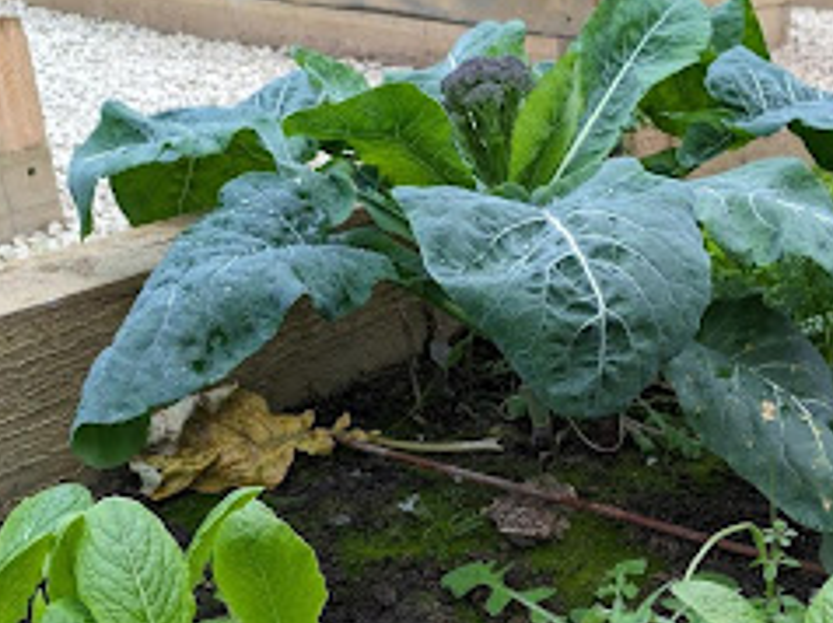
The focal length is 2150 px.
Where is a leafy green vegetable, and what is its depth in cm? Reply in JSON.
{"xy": [530, 229], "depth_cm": 139.0}
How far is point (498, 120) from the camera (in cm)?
157.2
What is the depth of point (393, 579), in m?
1.446
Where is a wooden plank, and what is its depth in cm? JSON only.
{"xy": [246, 15], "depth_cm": 356.8}
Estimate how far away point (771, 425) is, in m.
1.441
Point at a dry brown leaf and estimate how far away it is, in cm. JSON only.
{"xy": [236, 446], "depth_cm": 153.5}
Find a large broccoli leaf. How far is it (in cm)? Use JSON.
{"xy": [222, 302], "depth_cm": 136.7}
